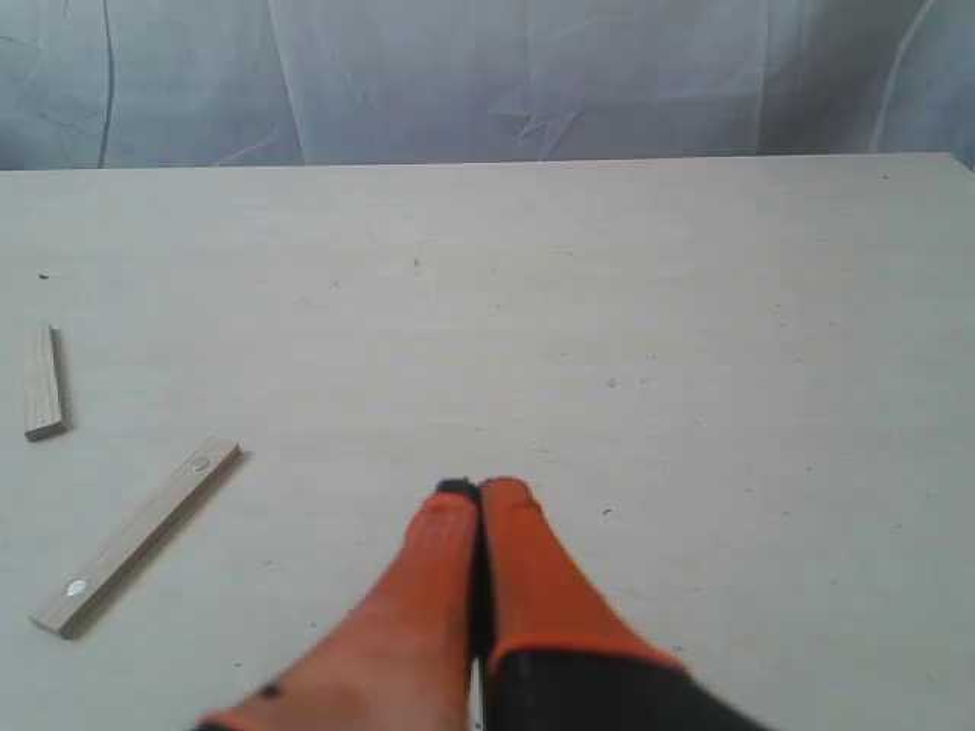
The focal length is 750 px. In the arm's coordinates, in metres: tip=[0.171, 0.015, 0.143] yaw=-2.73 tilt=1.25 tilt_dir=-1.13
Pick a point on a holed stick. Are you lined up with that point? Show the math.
Holed stick: pixel (134, 536)
Spot straight below the gripper: below the picture
Error right in the picture ≈ -0.166 m
Error up in the picture ≈ 0.132 m
Picture right, in the arm's axes = (cos(yaw), sin(yaw)) = (cos(-2.73), sin(-2.73)) = (-0.916, -0.400)
Picture up, in the arm's axes = (-sin(yaw), cos(yaw)) = (0.400, -0.916)
Move = error right · picture right + error up · picture up = -0.166 · (-0.916, -0.400) + 0.132 · (0.400, -0.916) = (0.205, -0.055) m
New position = tip + move = (0.171, 0.015) + (0.205, -0.055) = (0.376, -0.040) m
Distance to move = √(0.205² + (-0.055)²) = 0.212 m
Lined up (within 0.02 m)? 0.212 ≥ 0.02, so no
